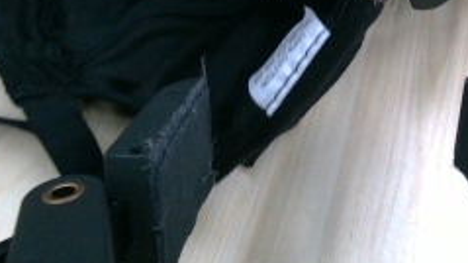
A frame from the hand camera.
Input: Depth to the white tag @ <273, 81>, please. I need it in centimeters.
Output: It's 12.1 cm away.
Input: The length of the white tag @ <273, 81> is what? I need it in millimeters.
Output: Roughly 29 mm.
